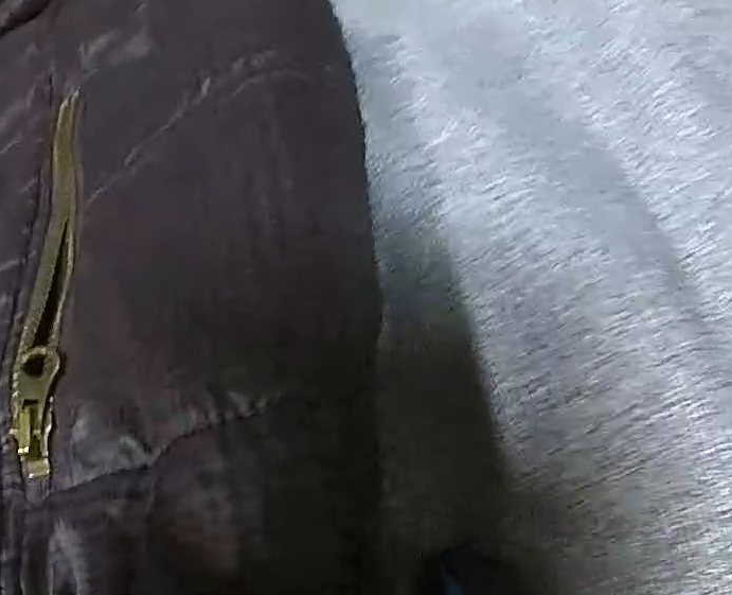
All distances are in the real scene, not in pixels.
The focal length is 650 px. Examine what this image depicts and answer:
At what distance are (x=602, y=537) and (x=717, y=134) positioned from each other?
3.93 inches

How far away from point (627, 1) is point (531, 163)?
0.072 metres

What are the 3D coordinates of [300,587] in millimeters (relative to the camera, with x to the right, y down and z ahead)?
(-9, 44, 93)

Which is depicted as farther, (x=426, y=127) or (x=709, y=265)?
(x=426, y=127)

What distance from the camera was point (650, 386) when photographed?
12.1 centimetres

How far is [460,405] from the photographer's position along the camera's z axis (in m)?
0.131

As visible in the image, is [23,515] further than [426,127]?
No

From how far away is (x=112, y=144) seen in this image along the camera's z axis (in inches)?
6.66

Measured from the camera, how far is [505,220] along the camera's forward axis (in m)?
0.149

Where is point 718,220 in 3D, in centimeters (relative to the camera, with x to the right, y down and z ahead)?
(8.2, -1.9, 13.3)

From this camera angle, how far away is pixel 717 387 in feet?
0.383

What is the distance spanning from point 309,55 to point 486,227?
0.070 m

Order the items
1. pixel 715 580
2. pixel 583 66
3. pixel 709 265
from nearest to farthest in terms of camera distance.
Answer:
pixel 715 580 < pixel 709 265 < pixel 583 66

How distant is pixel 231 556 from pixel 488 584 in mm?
40

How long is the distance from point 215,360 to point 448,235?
65mm

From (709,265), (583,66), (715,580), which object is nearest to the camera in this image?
(715,580)

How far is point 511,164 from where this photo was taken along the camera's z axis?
0.156 metres

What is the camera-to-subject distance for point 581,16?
0.571 feet

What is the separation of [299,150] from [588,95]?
7.8 cm

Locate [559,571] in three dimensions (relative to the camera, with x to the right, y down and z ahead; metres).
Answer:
(0.038, 0.048, 0.109)

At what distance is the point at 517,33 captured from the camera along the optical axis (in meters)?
0.178

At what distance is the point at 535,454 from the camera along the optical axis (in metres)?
0.122

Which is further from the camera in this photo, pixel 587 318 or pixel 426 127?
pixel 426 127
